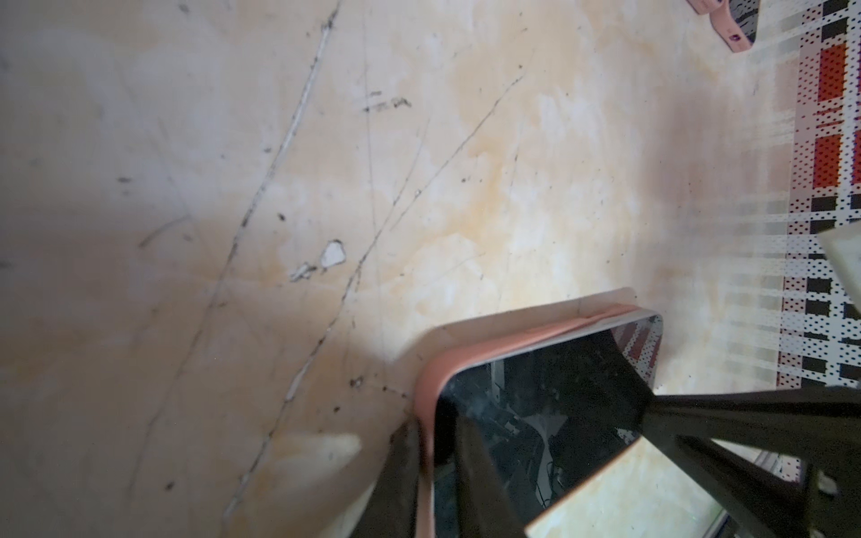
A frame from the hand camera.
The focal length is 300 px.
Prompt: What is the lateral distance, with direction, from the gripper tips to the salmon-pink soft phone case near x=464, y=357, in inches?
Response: It comes to 0.4 inches right.

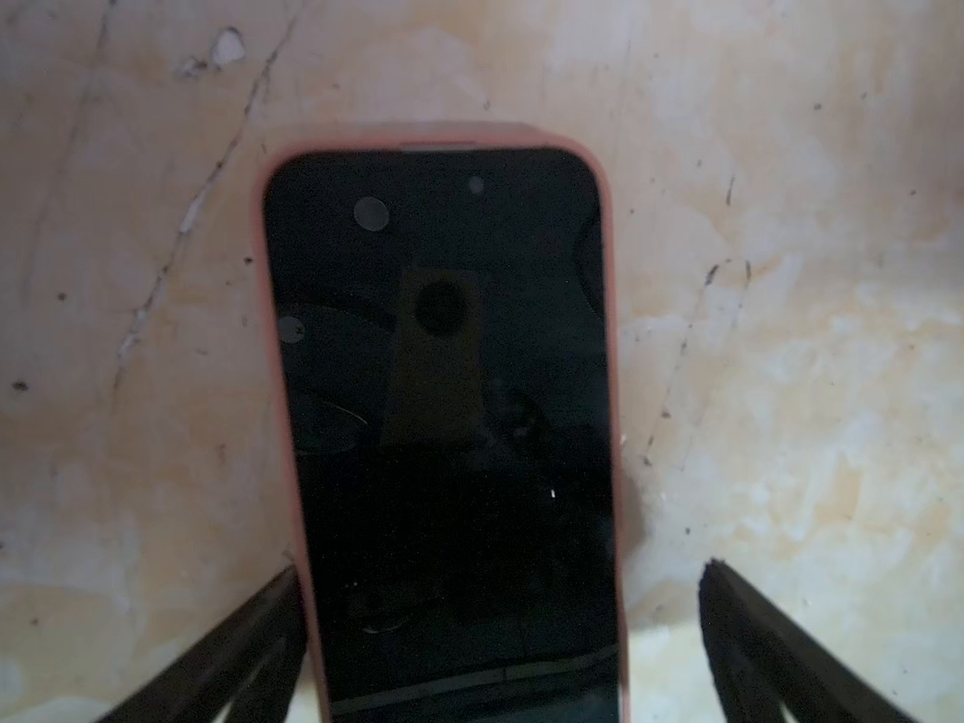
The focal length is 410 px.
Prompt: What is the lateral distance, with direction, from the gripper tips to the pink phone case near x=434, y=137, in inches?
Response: It comes to 0.6 inches left.

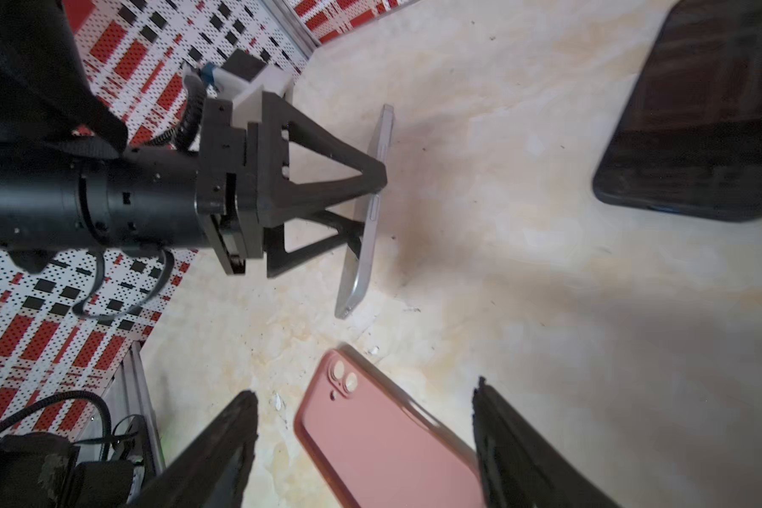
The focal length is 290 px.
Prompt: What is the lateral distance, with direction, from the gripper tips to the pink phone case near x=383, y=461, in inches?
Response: It comes to 0.6 inches right.

